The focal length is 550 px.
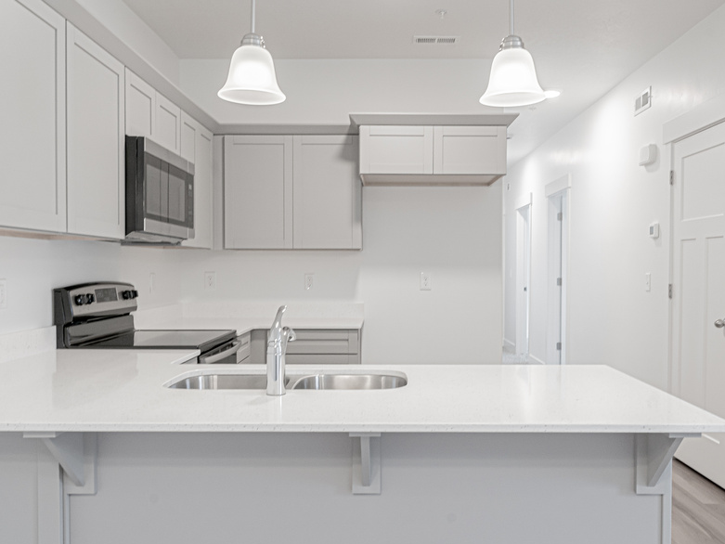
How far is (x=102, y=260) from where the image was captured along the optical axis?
3035 mm

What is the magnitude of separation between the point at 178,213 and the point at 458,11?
197 cm

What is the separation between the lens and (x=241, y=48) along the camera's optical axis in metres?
1.87

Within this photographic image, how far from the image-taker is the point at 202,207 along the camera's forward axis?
11.9 feet

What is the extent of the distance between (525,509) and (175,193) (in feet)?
7.47

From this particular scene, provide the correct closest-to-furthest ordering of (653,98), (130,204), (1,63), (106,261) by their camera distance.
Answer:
(1,63) < (130,204) < (106,261) < (653,98)

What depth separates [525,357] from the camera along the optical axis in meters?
7.63

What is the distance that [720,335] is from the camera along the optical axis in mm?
3118

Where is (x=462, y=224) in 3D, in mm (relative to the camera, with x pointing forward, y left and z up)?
(3979, -724, 344)

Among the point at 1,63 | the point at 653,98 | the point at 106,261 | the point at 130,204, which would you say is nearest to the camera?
the point at 1,63

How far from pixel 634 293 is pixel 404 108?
226 centimetres

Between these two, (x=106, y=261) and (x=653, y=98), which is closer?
(x=106, y=261)

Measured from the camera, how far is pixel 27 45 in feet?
6.03

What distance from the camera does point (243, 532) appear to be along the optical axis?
1.58 meters

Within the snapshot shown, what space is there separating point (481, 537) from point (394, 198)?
108 inches

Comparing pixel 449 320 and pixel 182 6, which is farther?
pixel 449 320

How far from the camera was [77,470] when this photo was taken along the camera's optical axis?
1554mm

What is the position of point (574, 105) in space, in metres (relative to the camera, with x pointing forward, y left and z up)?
(5.21, -2.01, 1.58)

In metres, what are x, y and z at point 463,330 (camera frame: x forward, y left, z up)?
(3.97, -0.73, -0.42)

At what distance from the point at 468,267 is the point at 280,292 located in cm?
137

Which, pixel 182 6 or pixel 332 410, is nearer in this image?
pixel 332 410

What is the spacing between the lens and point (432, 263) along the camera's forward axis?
3991mm

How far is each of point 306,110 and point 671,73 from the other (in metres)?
2.51
